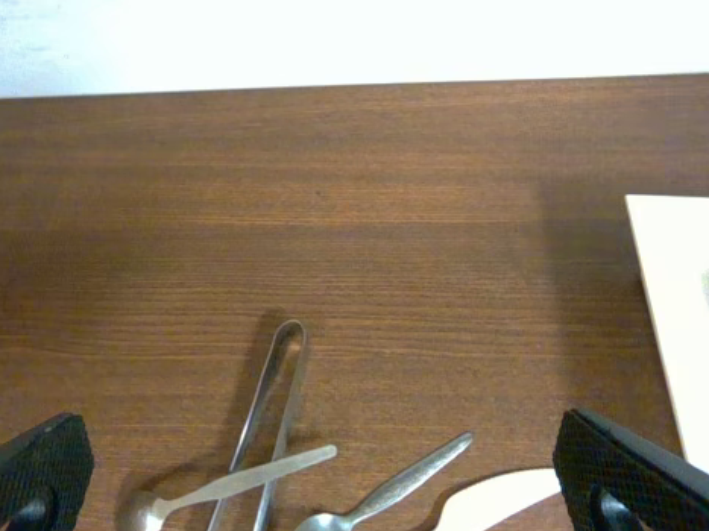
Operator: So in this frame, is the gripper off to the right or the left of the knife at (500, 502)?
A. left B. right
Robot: A.
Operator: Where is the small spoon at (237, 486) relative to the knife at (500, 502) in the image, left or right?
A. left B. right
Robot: A.
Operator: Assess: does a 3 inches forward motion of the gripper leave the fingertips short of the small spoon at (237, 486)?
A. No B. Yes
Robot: B.
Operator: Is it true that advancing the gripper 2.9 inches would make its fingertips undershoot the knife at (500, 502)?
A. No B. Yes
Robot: B.
